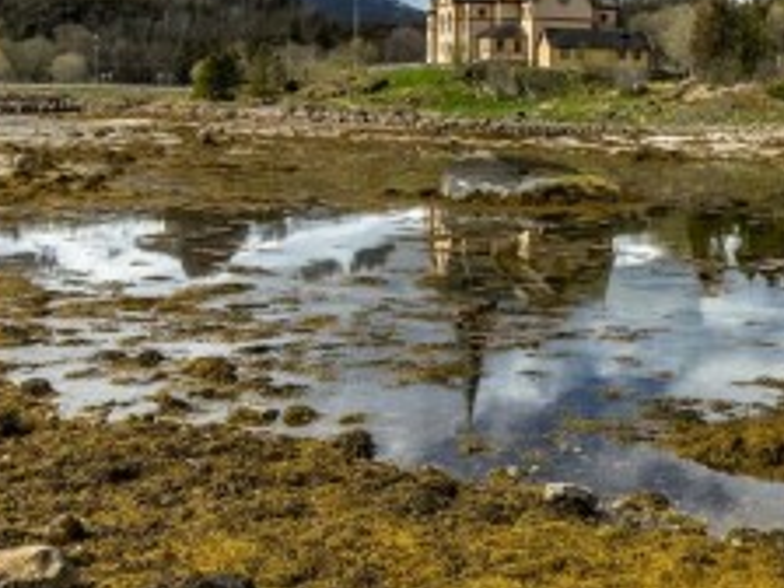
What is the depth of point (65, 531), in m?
9.648
